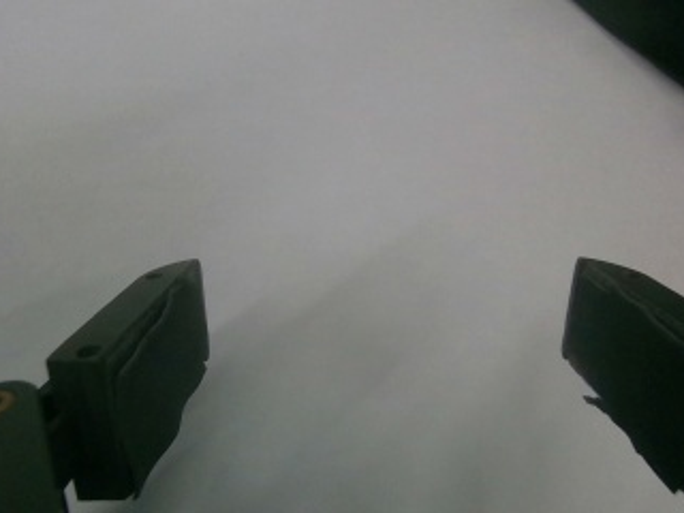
Operator: Any idea how far the point at [556, 204] is from the point at [503, 238], in centimeters? Just the number.
Robot: 3.2
Operator: How far is the point at [283, 360] to the point at [370, 405], in centimeters? Just the number.
Robot: 2.7
Operator: Could you estimate how far the point at [362, 437] is from the camera, in centimeters? Just the number.
Robot: 12.2
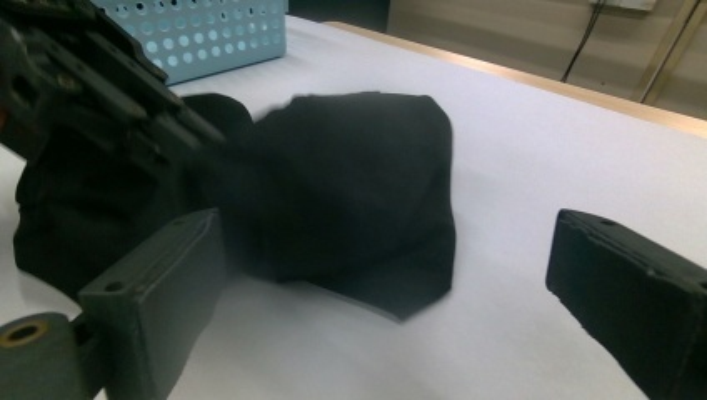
Operator: Any idea how far the point at [671, 50] is from the point at [532, 34], in centimeters? Just the number.
Robot: 40.2
Operator: How far is the point at [22, 95] to the point at [275, 77], in centimeters? Just the number.
Robot: 26.3
Operator: Could you estimate how far the point at [671, 50] is from the camera, in centimeters? Just the number.
Robot: 109.6
